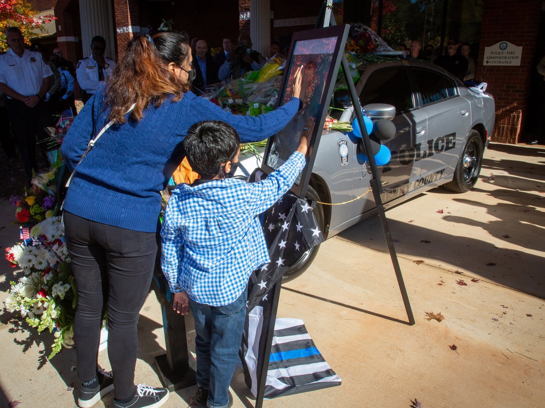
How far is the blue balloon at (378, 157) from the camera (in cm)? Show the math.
Endpoints: (359, 162), (389, 149)
Actual size: about 22.0 cm
Size in pixels = sqrt((389 - 359)^2 + (162 - 149)^2) = 33 px
Focal length: about 450 px
Distance from the camera = focal length * actual size / size in pixels = 450 * 22.0 / 33 = 300.0 cm
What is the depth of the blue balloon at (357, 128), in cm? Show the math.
Endpoints: (364, 114), (358, 138)
Actual size: about 15.1 cm
Size in pixels = sqrt((364 - 358)^2 + (138 - 114)^2) = 25 px
Distance from the camera = focal length * actual size / size in pixels = 450 * 15.1 / 25 = 271.8 cm
